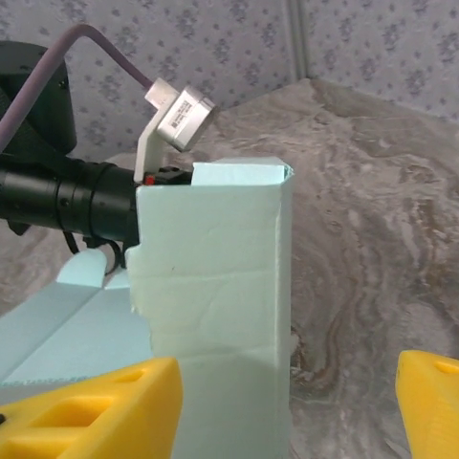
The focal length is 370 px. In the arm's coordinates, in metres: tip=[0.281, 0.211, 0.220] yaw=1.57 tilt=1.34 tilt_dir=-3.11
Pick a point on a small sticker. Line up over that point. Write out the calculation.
Small sticker: at (179, 115)
Going straight down, the gripper lands: below the image
Gap right in the image ≈ -0.072 m
Gap up in the image ≈ 0.197 m
Image right, in the arm's axes = (cos(yaw), sin(yaw)) = (cos(1.57), sin(1.57)) = (0.001, 1.000)
Image up, in the arm's axes = (-sin(yaw), cos(yaw)) = (-1.000, 0.001)
Move = gap right · image right + gap up · image up = -0.072 · (0.001, 1.000) + 0.197 · (-1.000, 0.001) = (-0.197, -0.072) m
New position = tip + move = (0.281, 0.211) + (-0.197, -0.072) = (0.084, 0.139) m
Length of the move = √((-0.197)² + (-0.072)²) = 0.210 m
Lined up before moving (within 0.02 m)? 0.210 ≥ 0.02, so no
